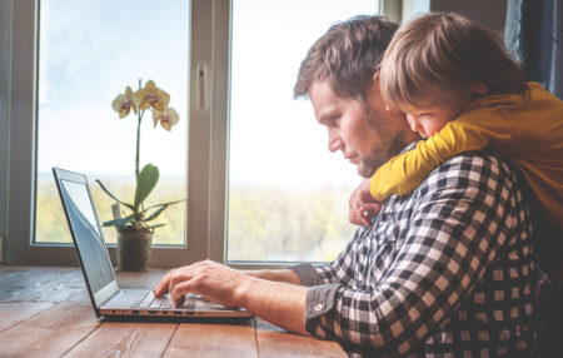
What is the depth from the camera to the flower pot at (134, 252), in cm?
180.4
